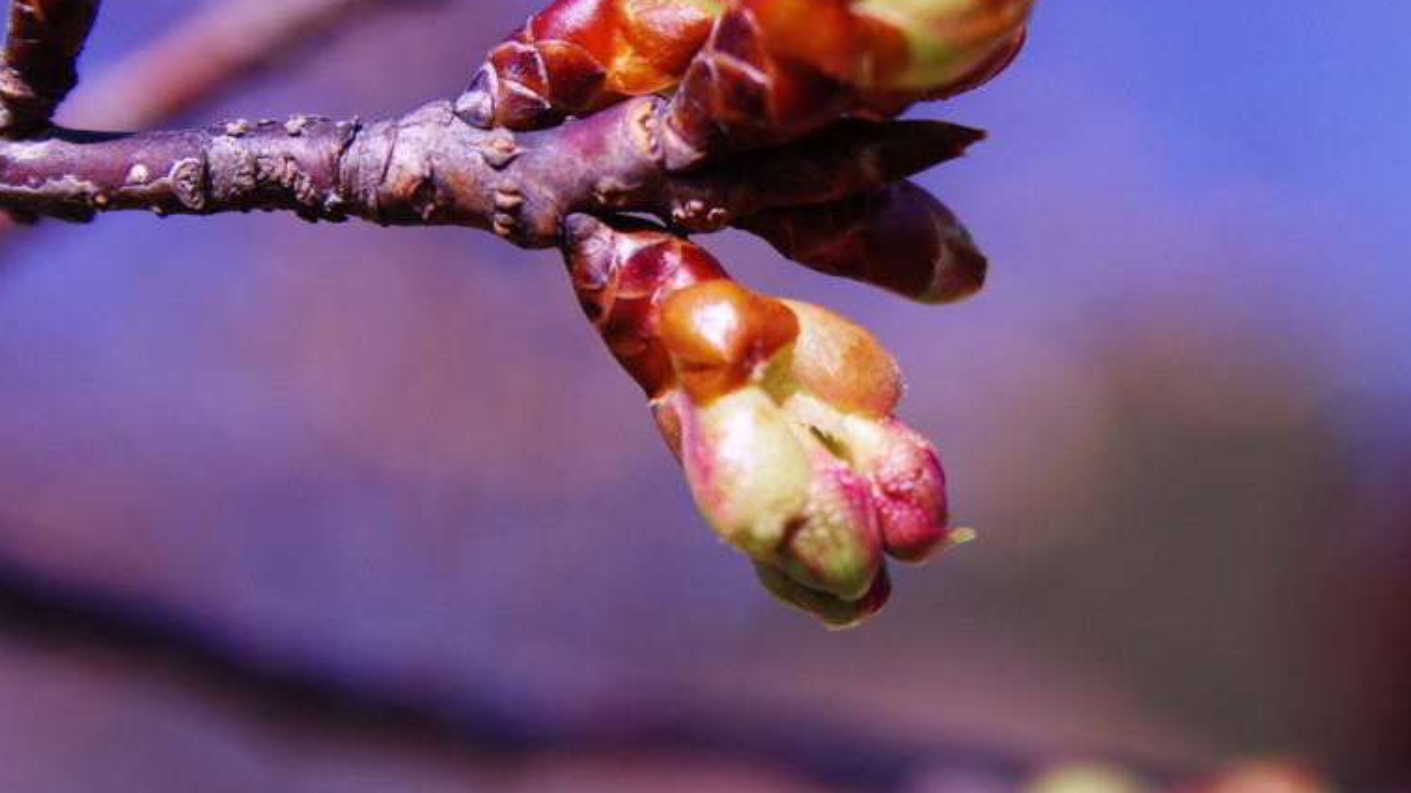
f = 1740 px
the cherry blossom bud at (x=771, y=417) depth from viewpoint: 4 centimeters
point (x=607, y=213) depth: 5 centimeters
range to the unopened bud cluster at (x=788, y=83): 4 centimeters
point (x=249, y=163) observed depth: 4 centimeters
